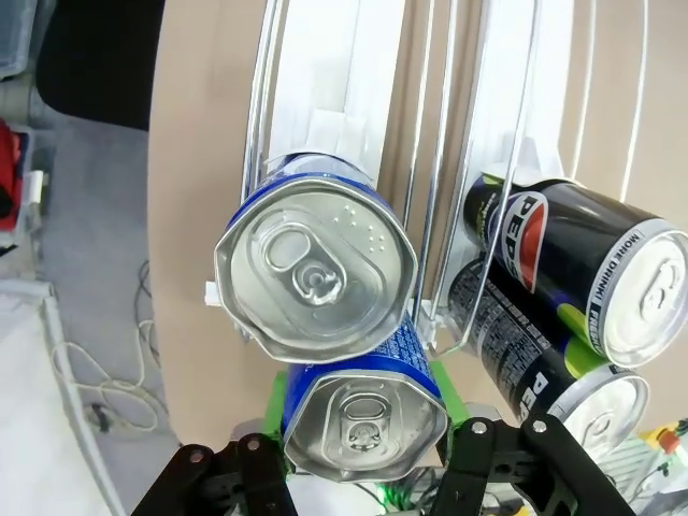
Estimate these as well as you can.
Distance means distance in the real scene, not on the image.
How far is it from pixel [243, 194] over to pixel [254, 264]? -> 145 millimetres
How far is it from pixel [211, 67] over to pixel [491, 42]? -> 169 millimetres
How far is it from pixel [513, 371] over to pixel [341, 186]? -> 124 millimetres
